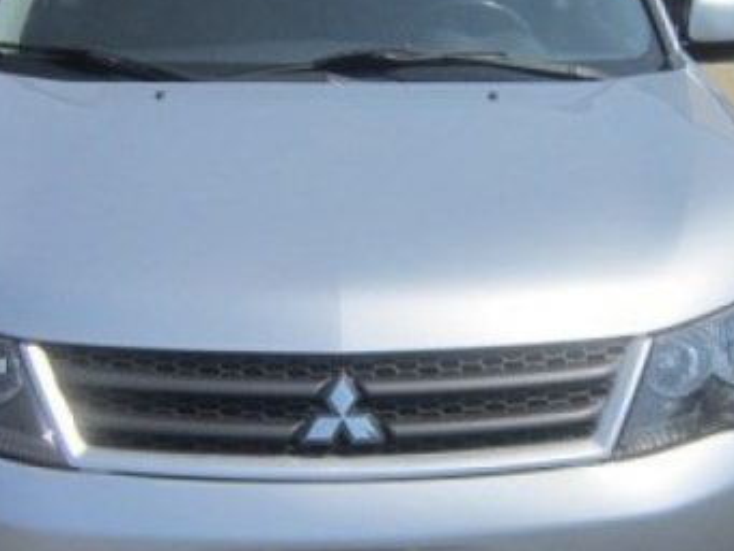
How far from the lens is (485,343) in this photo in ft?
7.33

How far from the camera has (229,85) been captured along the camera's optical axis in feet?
10.3

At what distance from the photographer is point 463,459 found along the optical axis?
2210 millimetres

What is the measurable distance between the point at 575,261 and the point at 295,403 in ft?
1.78

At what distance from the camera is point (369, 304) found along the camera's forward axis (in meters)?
2.25

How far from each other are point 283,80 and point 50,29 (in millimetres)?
675

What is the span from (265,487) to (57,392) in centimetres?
37

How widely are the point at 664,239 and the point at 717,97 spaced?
1.00 metres

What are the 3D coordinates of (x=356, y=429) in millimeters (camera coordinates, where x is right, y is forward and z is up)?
(-16, 2199, -241)

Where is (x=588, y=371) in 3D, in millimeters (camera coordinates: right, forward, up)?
(360, 2264, -155)

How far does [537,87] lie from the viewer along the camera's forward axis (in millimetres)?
3206

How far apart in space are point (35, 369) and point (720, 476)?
1.12 meters

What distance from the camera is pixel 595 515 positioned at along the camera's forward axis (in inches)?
85.6

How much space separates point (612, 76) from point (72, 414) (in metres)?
1.69

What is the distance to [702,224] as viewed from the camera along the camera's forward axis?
2.53 meters

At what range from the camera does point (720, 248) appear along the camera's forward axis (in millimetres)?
2487

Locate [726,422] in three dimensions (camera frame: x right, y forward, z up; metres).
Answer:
(0.61, 2.36, -0.25)

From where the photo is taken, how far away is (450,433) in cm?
222
